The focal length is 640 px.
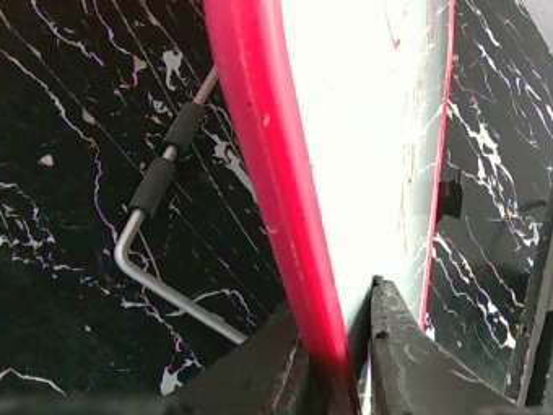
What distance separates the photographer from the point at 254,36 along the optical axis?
6.5 centimetres

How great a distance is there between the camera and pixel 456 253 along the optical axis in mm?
412

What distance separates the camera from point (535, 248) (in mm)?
500

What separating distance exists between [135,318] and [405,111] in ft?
0.425

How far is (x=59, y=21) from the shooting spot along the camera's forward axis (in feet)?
0.874

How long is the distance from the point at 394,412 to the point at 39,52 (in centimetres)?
22.5

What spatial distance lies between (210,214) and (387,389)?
0.207m

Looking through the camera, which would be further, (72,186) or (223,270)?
(223,270)

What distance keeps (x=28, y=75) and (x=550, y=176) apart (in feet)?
1.546

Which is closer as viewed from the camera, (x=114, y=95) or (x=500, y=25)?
(x=114, y=95)

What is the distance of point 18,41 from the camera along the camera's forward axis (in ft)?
0.826

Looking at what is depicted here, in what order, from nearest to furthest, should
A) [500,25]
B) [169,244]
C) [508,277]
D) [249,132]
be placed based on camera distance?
[249,132], [169,244], [508,277], [500,25]

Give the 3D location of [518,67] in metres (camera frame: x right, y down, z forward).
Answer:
(0.232, -0.135, 0.588)

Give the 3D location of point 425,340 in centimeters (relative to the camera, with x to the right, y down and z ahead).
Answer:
(2.5, 2.2, 10.3)

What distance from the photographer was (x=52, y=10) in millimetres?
266

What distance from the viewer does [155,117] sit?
28.3 cm

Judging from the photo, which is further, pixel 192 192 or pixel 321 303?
pixel 192 192

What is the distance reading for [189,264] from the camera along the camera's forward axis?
10.66 inches

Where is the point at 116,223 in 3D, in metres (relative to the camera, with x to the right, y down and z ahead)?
(-0.061, 0.006, 0.255)

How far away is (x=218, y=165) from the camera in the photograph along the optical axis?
0.298 metres

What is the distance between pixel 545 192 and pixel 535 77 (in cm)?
13.9

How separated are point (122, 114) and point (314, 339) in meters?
0.196

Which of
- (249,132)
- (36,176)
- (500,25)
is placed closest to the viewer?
(249,132)
